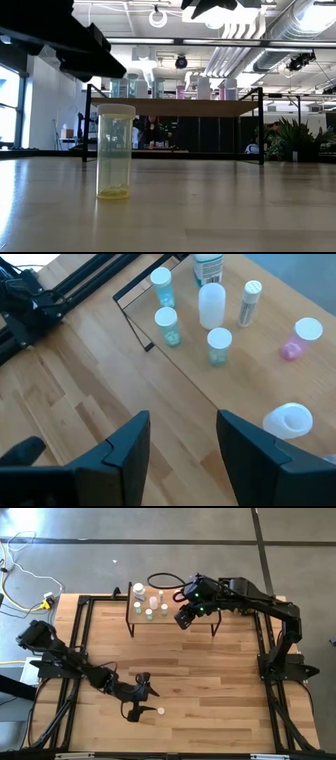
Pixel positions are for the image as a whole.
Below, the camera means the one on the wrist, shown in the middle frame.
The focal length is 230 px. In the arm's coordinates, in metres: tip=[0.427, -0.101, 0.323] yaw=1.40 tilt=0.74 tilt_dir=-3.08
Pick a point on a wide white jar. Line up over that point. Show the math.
Wide white jar: at (290, 422)
Where the gripper would land: (209, 451)
Gap right in the picture: about 0.083 m
Gap up in the picture: about 0.015 m
Picture right, in the arm's axes = (cos(yaw), sin(yaw)) = (cos(1.40), sin(1.40)) = (0.170, 0.985)
Picture up, in the arm's axes = (-sin(yaw), cos(yaw)) = (-0.985, 0.170)
Move = gap right * picture right + gap up * picture up = 0.083 * (0.170, 0.985) + 0.015 * (-0.985, 0.170) = (-0.001, 0.084) m
Target = tip + move = (0.427, -0.101) + (-0.001, 0.084) = (0.426, -0.017) m
Length of the move = sqrt((-0.001)^2 + 0.084^2) = 0.084 m
Already lined up (within 0.02 m)? 0.084 >= 0.02, so no
